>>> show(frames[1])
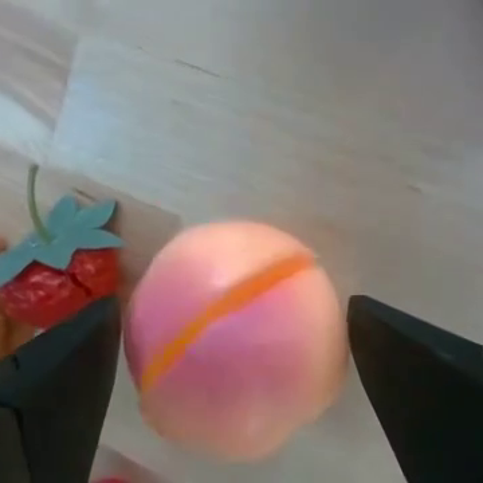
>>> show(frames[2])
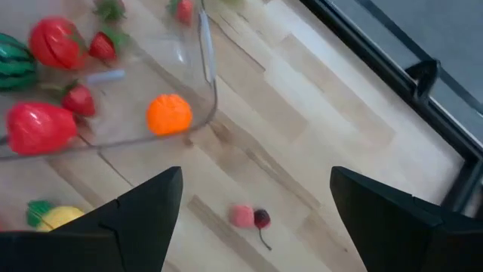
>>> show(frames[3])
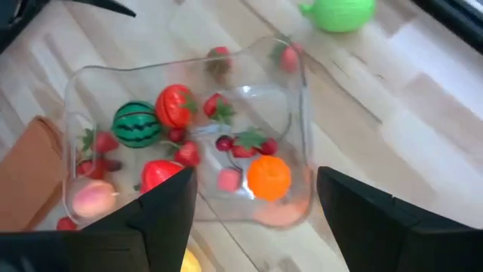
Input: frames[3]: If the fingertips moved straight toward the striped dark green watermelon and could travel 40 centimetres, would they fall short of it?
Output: no
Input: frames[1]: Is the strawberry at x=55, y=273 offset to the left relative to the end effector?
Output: yes
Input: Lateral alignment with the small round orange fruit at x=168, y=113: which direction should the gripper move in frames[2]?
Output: left
